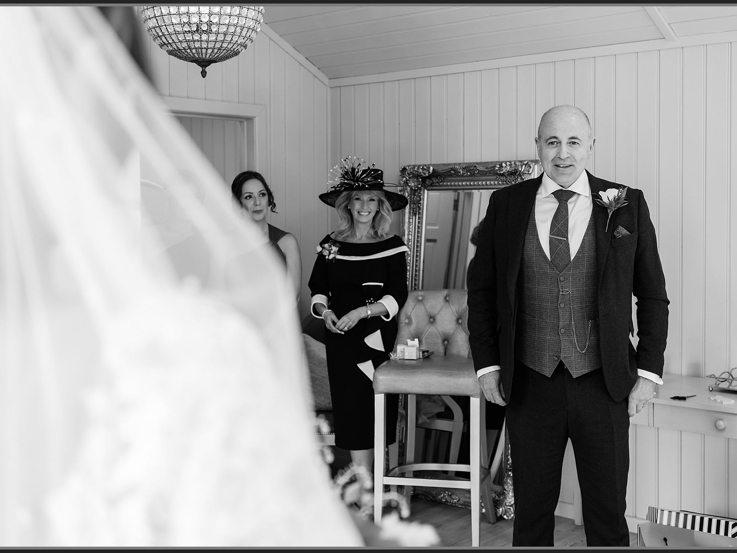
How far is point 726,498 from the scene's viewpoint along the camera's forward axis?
3.20 meters

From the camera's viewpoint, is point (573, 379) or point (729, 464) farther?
point (729, 464)

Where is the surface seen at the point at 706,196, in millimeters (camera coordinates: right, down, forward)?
(1461, -347, 3239)

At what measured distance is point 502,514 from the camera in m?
3.57

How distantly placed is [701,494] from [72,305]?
3122 millimetres

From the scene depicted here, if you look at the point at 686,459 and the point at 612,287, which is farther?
the point at 686,459

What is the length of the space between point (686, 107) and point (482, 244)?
1.41 metres

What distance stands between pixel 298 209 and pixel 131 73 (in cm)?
352

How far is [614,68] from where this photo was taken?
11.4 ft

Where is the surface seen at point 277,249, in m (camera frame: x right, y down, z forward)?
(-0.46, -0.14, 3.76)

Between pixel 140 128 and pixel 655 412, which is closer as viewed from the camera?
pixel 140 128

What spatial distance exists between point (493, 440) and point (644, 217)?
1.69 m

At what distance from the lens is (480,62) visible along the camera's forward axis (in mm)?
3885

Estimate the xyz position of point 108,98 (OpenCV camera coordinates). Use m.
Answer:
(-0.33, -0.23, 0.94)

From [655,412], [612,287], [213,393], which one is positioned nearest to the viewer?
[213,393]

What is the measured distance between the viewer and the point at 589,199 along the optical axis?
2.39 meters

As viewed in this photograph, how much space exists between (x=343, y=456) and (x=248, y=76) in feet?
7.24

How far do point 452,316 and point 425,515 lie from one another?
98 cm

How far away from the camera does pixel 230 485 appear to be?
0.88m

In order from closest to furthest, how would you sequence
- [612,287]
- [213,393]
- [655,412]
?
[213,393], [612,287], [655,412]

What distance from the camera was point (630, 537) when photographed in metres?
3.34

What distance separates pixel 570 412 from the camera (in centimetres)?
232

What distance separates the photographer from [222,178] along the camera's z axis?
448cm
